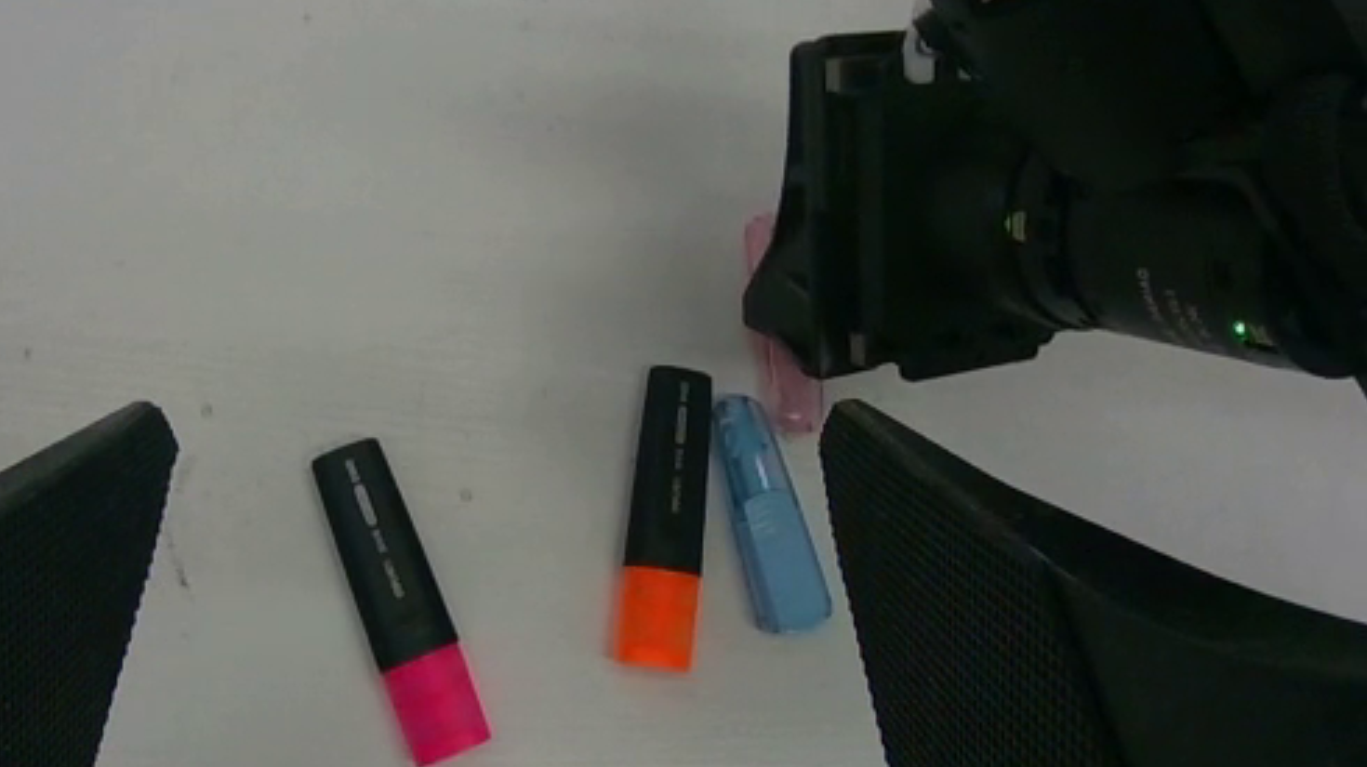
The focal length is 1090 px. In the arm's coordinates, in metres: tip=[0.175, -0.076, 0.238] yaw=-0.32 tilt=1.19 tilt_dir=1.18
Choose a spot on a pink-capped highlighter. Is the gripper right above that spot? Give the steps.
Pink-capped highlighter: pixel (408, 631)
Going straight down, the gripper lands at: (388, 602)
Error right in the picture ≈ 0.006 m
Error up in the picture ≈ -0.009 m
Picture right, in the arm's axes = (cos(yaw), sin(yaw)) = (cos(-0.32), sin(-0.32)) = (0.949, -0.315)
Picture up, in the arm's axes = (-sin(yaw), cos(yaw)) = (0.315, 0.949)
Move = error right × picture right + error up × picture up = 0.006 × (0.949, -0.315) + (-0.009) × (0.315, 0.949) = (0.003, -0.010) m
Target = tip + move = (0.175, -0.076) + (0.003, -0.010) = (0.178, -0.086) m
Distance to move = √(0.003² + (-0.010)²) = 0.010 m
Lined up (within 0.02 m)? 0.010 < 0.02, so yes
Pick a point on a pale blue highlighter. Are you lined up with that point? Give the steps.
Pale blue highlighter: pixel (788, 589)
Going straight down, the gripper lands at: (388, 602)
Error right in the picture ≈ 0.137 m
Error up in the picture ≈ 0.005 m
Picture right, in the arm's axes = (cos(yaw), sin(yaw)) = (cos(-0.32), sin(-0.32)) = (0.949, -0.315)
Picture up, in the arm's axes = (-sin(yaw), cos(yaw)) = (0.315, 0.949)
Move = error right × picture right + error up × picture up = 0.137 × (0.949, -0.315) + 0.005 × (0.315, 0.949) = (0.132, -0.038) m
Target = tip + move = (0.175, -0.076) + (0.132, -0.038) = (0.307, -0.114) m
Distance to move = √(0.132² + (-0.038)²) = 0.137 m
Lined up (within 0.02 m)? 0.137 ≥ 0.02, so no
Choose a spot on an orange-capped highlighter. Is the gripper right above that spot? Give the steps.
Orange-capped highlighter: pixel (665, 542)
Going straight down, the gripper lands at: (388, 602)
Error right in the picture ≈ 0.092 m
Error up in the picture ≈ 0.021 m
Picture right, in the arm's axes = (cos(yaw), sin(yaw)) = (cos(-0.32), sin(-0.32)) = (0.949, -0.315)
Picture up, in the arm's axes = (-sin(yaw), cos(yaw)) = (0.315, 0.949)
Move = error right × picture right + error up × picture up = 0.092 × (0.949, -0.315) + 0.021 × (0.315, 0.949) = (0.094, -0.009) m
Target = tip + move = (0.175, -0.076) + (0.094, -0.009) = (0.269, -0.085) m
Distance to move = √(0.094² + (-0.009)²) = 0.094 m
Lined up (within 0.02 m)? 0.094 ≥ 0.02, so no
